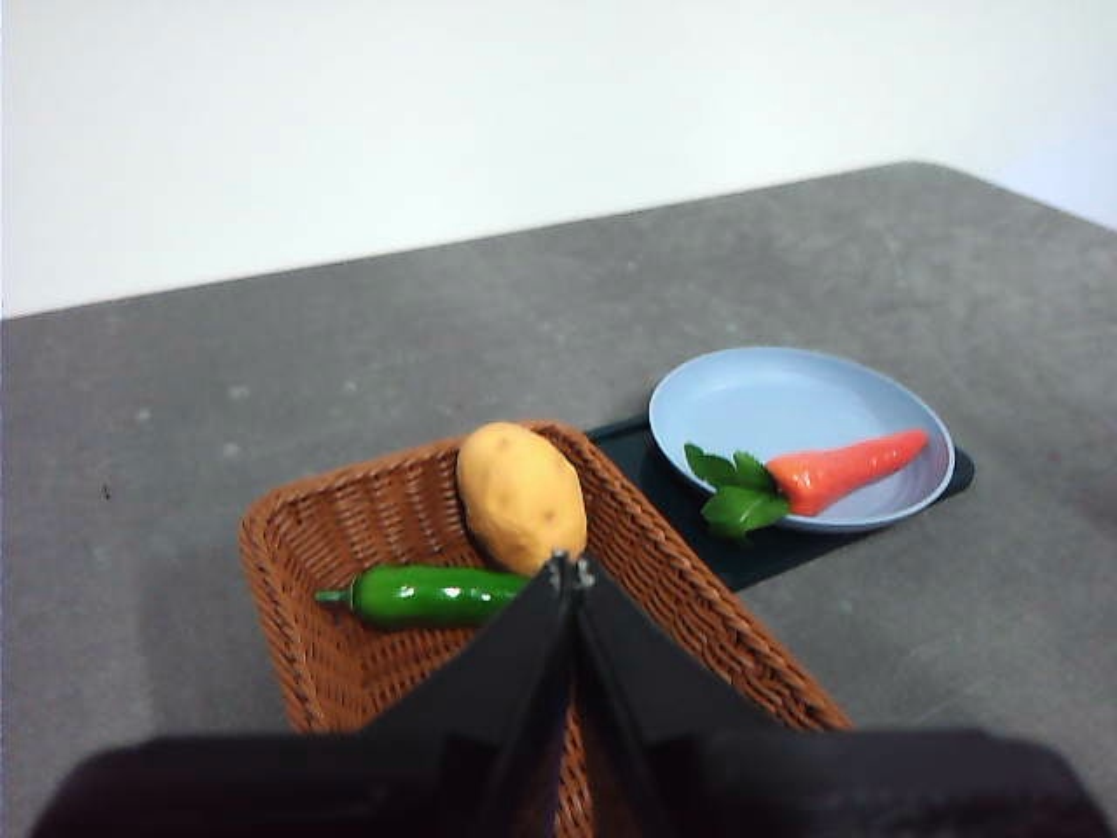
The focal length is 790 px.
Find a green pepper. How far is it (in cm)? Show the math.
Position in the image: (390, 594)
Opposite edges: (420, 566), (420, 624)
Size in the image = 624 − 566 = 58 px
True size ≈ 2.8 cm
Depth = focal length × true size / size in the image = 790 × 2.8 / 58 = 38.1 cm
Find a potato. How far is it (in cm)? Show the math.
Position in the image: (517, 484)
Opposite edges: (467, 510), (579, 482)
Size in the image = √((579 − 467)² + (510 − 482)²) = 115 px
True size ≈ 6.1 cm
Depth = focal length × true size / size in the image = 790 × 6.1 / 115 = 41.9 cm
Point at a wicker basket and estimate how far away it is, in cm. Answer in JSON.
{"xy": [390, 510], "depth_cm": 44.4}
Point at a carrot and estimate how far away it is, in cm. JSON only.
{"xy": [812, 479], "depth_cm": 48.6}
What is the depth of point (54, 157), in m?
0.618
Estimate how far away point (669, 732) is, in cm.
7.7
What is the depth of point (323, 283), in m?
0.741
